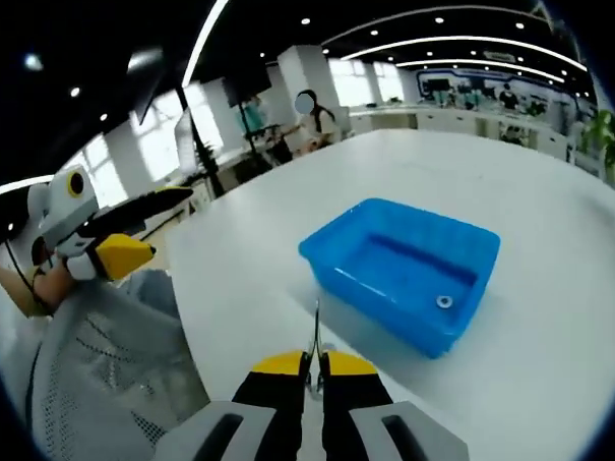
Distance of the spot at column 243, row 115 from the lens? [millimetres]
1577 millimetres

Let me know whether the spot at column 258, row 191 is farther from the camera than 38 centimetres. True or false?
True

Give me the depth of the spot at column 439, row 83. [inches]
140 inches

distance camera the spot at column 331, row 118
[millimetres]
2032 millimetres

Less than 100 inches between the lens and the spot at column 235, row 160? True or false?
True

